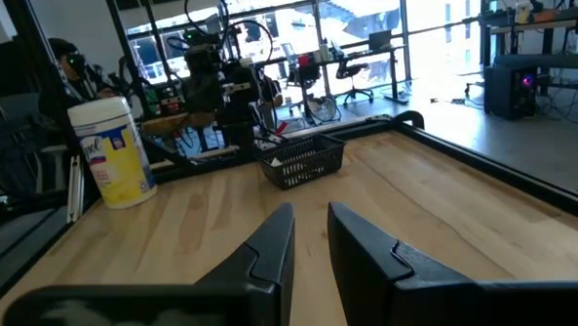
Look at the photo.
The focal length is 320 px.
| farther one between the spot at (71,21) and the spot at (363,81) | the spot at (363,81) |
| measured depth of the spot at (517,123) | 304 centimeters |
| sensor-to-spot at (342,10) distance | 448 centimeters |
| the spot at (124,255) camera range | 47 centimeters |
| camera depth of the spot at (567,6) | 307 centimeters |
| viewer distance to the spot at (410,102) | 440 centimeters |
